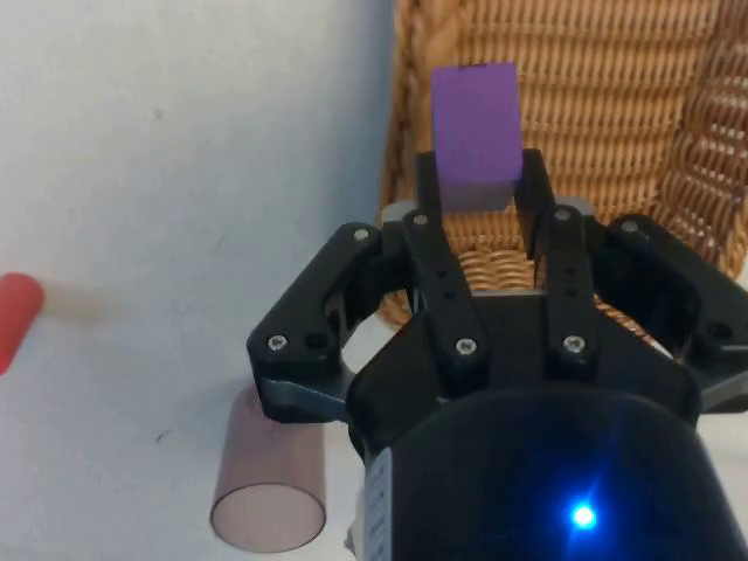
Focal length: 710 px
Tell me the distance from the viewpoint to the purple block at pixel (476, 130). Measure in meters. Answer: Around 0.212 meters.
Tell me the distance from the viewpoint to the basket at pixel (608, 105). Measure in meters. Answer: Around 0.378 meters.
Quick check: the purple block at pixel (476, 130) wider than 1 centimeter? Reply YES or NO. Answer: YES
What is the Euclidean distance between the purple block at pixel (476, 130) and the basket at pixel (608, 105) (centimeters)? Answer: Around 19.6 centimeters, point to point.
